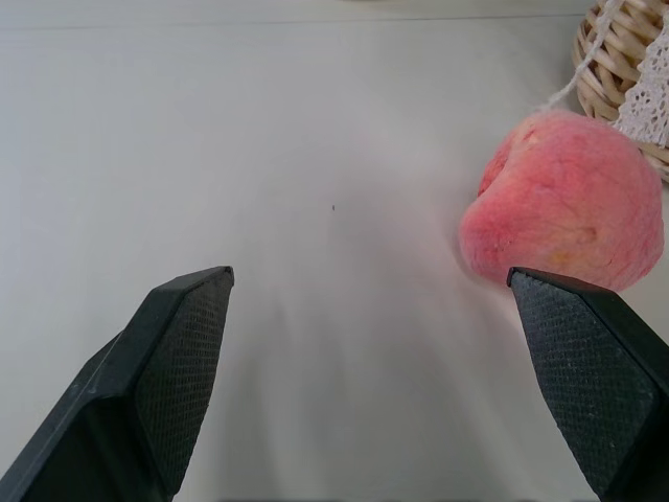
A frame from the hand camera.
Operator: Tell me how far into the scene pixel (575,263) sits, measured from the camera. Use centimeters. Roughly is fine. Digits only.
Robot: 13
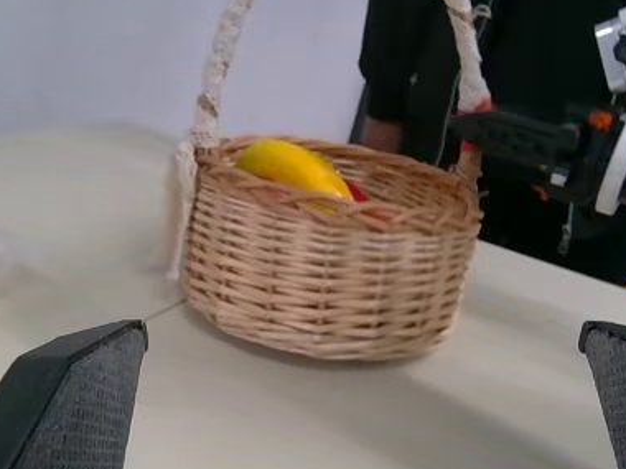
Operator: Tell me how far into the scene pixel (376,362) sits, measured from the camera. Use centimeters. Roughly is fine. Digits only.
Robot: 41
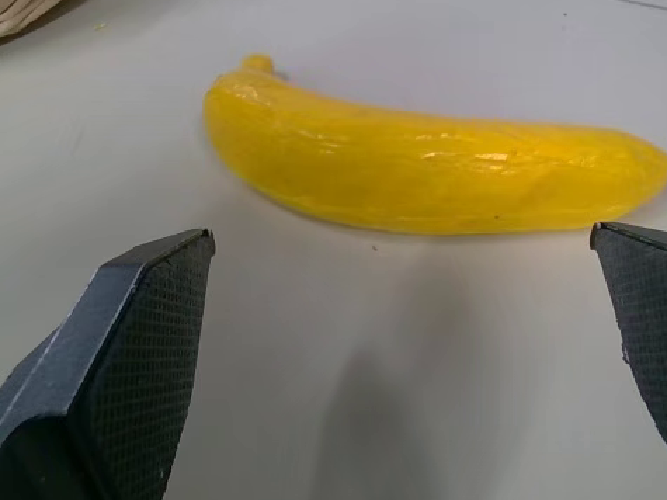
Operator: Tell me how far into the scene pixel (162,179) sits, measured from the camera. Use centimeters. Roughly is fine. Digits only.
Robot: 18
